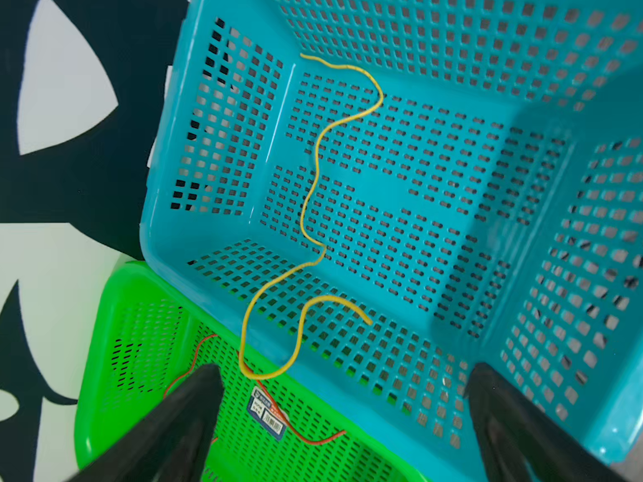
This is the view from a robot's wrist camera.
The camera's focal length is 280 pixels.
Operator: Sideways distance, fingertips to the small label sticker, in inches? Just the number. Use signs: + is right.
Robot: -3.4
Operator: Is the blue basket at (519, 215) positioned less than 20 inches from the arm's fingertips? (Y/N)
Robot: Y.
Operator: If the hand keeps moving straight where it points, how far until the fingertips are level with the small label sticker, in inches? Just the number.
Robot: 5.2
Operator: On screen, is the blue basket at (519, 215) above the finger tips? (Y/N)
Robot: Y.
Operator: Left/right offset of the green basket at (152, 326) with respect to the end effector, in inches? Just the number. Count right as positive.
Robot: -8.8
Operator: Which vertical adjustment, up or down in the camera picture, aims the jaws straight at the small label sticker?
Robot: down
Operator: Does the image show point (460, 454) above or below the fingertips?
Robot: Below.
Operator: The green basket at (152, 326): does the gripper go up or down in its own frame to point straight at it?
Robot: down
